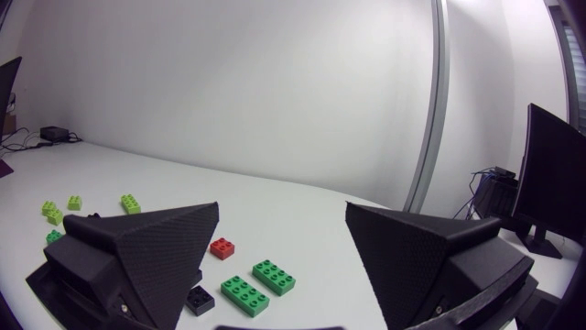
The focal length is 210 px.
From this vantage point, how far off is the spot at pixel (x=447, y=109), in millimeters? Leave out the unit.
764
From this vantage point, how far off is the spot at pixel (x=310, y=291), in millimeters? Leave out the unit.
272
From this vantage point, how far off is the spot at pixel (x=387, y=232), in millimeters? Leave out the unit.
73
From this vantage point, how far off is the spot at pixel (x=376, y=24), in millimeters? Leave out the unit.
699
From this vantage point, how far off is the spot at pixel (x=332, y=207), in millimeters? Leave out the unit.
618
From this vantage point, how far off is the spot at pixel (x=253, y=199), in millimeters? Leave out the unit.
583
